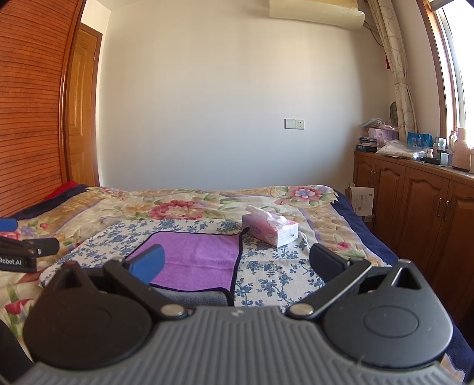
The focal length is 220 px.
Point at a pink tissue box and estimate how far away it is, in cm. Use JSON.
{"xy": [277, 234], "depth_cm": 58.6}
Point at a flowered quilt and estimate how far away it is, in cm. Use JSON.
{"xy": [97, 209], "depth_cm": 91.0}
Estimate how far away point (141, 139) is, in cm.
193.8
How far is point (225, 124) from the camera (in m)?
1.869
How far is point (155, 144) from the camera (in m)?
1.947
